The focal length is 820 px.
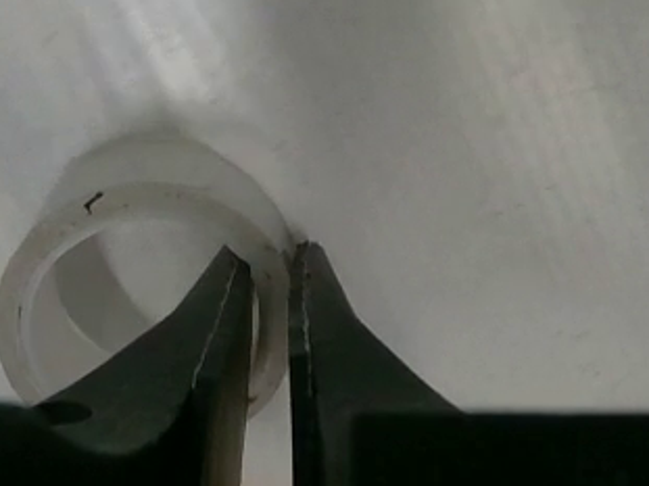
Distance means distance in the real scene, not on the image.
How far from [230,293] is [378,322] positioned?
4.9 cm

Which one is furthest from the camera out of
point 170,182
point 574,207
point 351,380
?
point 574,207

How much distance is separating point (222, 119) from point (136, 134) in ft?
0.051

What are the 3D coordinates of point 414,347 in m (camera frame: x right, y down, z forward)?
(0.017, 0.020, 0.160)

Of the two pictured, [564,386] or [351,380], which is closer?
[351,380]

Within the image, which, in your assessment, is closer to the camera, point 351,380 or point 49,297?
point 351,380

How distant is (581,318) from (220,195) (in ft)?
0.239

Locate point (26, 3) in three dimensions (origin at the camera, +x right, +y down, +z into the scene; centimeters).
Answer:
(-5.0, -4.0, 13.2)

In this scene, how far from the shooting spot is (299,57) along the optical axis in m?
0.135

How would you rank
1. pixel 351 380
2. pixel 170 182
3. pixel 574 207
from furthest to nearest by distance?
pixel 574 207 → pixel 170 182 → pixel 351 380

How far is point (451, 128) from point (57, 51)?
69 millimetres

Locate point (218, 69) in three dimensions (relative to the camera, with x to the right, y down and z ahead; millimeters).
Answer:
(-18, -29, 136)

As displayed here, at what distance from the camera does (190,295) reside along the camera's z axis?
11.5 centimetres

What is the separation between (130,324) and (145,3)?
0.061m

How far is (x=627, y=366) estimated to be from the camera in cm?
16.0

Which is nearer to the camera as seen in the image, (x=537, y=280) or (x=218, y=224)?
(x=218, y=224)

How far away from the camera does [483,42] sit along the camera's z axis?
13.3 centimetres

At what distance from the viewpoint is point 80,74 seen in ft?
0.451

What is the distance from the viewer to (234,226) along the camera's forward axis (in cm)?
12.8

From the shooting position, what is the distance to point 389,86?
0.449ft

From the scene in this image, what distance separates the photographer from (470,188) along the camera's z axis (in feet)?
0.475

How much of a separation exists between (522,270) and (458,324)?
0.053 feet

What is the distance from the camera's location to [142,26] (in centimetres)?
13.3
